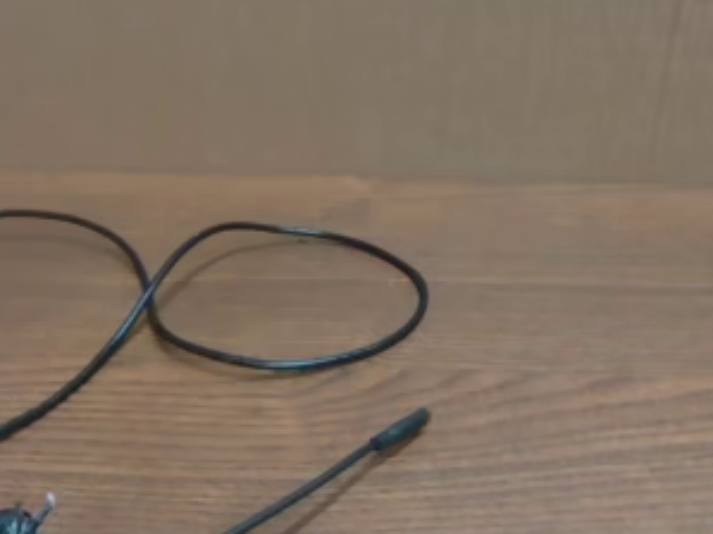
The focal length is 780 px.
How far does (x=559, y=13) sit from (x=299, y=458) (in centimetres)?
38.2

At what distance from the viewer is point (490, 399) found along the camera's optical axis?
37.8 cm

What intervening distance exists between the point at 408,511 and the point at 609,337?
0.17m

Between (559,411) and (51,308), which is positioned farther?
(51,308)

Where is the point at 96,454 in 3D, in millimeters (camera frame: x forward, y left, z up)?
(357, 115, -84)

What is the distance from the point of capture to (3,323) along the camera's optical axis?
455 millimetres

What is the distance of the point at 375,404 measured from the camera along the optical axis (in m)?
0.38

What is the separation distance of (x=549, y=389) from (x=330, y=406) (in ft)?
0.36

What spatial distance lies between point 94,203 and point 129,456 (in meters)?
0.29

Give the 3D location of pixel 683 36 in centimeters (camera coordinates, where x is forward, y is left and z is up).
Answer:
(55.1, -24.1, 16.9)

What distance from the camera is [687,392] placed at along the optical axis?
0.38 meters

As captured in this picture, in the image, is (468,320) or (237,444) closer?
(237,444)

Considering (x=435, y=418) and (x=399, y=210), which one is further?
(x=399, y=210)

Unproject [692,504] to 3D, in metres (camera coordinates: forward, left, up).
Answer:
(0.312, -0.142, -0.100)

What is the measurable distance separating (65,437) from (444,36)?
379 mm

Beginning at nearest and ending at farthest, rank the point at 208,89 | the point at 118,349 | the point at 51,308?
the point at 118,349
the point at 51,308
the point at 208,89

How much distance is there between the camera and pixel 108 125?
2.084 feet

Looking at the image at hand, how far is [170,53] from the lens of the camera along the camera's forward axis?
1.979ft

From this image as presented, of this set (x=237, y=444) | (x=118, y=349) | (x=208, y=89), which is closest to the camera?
(x=237, y=444)

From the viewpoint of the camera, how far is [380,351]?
418 mm

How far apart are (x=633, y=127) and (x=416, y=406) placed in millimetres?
331

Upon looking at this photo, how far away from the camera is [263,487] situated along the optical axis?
0.33m

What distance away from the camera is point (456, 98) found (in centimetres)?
59.3
